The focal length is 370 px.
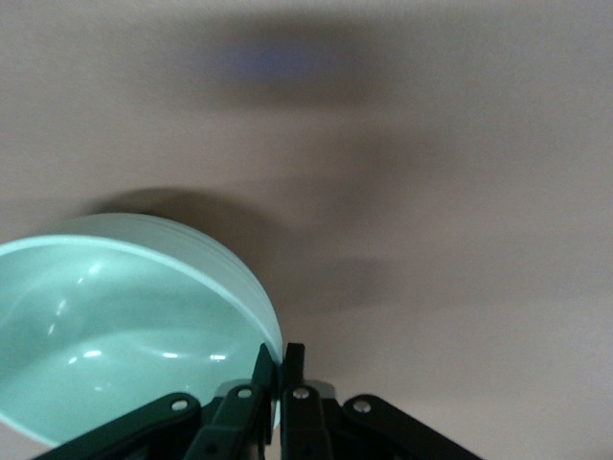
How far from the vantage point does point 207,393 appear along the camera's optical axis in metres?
0.19

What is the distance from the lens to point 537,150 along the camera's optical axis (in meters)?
0.16

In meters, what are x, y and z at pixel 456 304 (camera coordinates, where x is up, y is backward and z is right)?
(-0.040, -0.201, 0.080)

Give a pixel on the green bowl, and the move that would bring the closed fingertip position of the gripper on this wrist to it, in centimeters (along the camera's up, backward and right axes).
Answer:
[125,326], offset (1.2, -2.2, -8.2)

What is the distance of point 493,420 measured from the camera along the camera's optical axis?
0.838 feet

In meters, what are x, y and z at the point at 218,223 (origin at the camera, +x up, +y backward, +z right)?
(0.004, -0.174, -0.042)

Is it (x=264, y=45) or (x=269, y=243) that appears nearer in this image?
(x=264, y=45)

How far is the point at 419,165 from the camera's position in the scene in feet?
0.53

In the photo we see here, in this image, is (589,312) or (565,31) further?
(589,312)

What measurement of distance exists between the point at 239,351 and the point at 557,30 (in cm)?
19.3

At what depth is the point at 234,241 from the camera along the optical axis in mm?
178

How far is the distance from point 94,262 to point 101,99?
0.241 feet

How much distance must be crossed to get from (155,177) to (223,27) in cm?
6.8

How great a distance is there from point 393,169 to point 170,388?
15.5cm

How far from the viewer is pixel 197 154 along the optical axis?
157mm

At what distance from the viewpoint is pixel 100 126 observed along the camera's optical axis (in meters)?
0.15

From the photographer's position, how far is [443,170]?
6.37 inches
